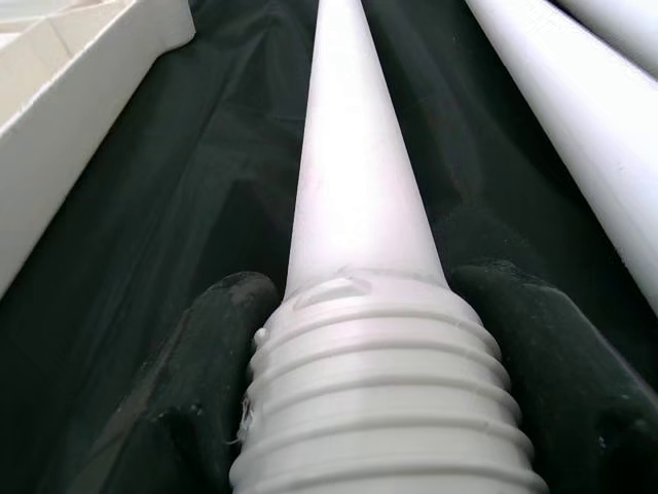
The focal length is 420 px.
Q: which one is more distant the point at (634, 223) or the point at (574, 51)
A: The point at (574, 51).
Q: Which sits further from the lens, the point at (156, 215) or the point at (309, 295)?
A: The point at (156, 215).
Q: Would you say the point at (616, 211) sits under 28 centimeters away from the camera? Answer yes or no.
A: Yes.
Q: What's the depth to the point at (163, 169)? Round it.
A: 18 centimeters.
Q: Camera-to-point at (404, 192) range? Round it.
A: 10 centimeters.
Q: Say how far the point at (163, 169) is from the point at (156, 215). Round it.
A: 3 centimeters.
